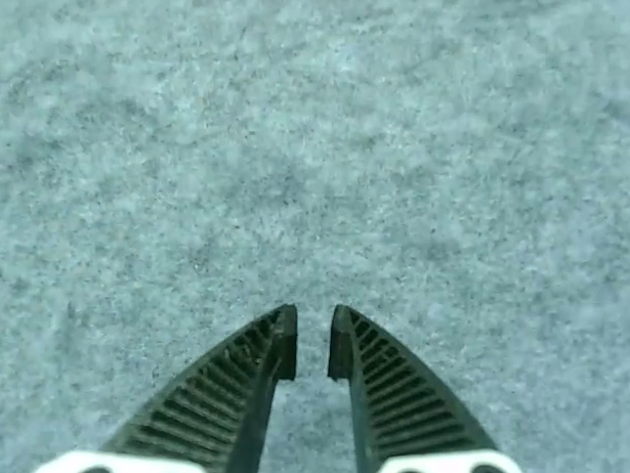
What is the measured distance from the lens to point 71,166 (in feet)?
0.561

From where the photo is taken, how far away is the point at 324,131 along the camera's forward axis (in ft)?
0.529

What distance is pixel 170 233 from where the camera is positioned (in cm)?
16.1

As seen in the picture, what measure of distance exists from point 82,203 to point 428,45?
0.135m

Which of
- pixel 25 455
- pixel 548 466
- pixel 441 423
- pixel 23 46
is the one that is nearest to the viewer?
pixel 441 423

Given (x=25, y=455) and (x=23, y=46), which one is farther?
(x=23, y=46)

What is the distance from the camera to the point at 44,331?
16.0 cm

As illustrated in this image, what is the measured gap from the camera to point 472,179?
0.151 m

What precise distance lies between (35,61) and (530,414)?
8.46 inches

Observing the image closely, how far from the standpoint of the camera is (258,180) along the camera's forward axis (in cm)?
16.1

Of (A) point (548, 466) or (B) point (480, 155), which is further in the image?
(B) point (480, 155)

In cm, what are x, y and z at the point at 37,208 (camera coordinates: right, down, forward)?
(-10.0, -1.0, 16.9)

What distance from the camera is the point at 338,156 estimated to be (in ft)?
0.521

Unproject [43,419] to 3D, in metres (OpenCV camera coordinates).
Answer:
(-0.089, 0.060, 0.154)

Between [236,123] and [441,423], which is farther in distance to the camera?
[236,123]

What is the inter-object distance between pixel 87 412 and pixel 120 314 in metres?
0.032

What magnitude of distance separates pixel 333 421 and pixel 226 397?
0.058 metres

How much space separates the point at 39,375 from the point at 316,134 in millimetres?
124

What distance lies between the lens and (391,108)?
0.160m

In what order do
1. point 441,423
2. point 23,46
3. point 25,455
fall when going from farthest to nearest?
point 23,46, point 25,455, point 441,423

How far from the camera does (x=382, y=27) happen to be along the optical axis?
16.6 centimetres

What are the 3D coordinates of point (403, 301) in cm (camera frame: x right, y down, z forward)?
(2.8, 2.1, 14.6)
